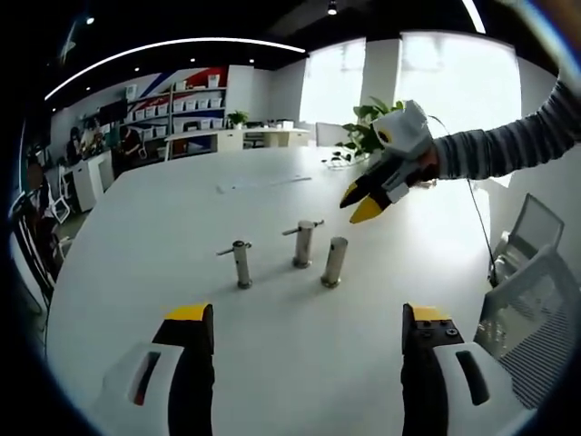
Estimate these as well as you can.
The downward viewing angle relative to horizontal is 29 degrees.
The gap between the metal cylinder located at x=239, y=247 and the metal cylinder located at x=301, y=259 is 0.06 m.
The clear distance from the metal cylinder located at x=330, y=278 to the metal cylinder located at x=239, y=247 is 0.08 m.
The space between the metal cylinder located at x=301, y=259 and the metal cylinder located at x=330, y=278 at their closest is 0.03 m.
